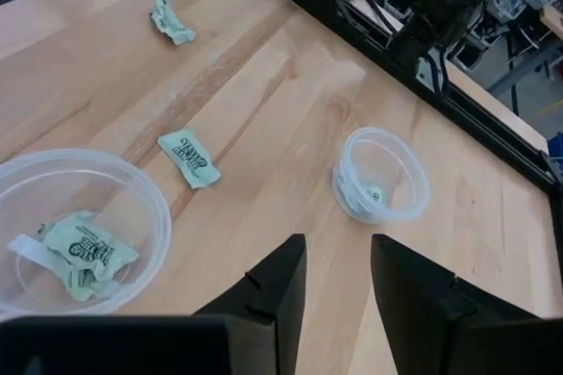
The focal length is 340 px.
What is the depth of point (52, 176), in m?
0.21
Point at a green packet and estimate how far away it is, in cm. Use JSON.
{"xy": [88, 246], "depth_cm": 22.3}
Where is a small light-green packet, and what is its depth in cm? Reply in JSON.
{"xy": [180, 145], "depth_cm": 30.5}
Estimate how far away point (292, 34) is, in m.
0.47
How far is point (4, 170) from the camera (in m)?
0.19
